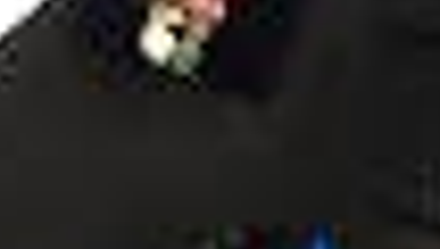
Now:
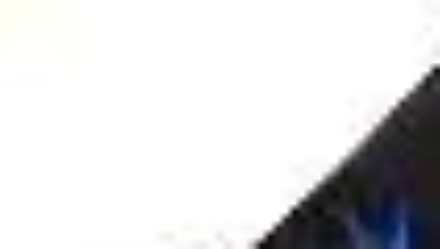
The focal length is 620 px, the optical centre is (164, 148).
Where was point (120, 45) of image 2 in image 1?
out of view
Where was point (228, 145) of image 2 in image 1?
out of view
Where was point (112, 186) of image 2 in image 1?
out of view
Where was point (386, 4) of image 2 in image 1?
out of view
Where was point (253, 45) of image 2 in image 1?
out of view
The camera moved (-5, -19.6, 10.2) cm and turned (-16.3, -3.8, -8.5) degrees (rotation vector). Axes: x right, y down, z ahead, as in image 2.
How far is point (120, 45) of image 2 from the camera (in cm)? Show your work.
Same point in image 1: out of view, so can't triangulate
Estimated depth ≈ 12.2 cm
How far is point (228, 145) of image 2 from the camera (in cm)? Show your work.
Same point in image 1: out of view, so can't triangulate
Estimated depth ≈ 15.0 cm
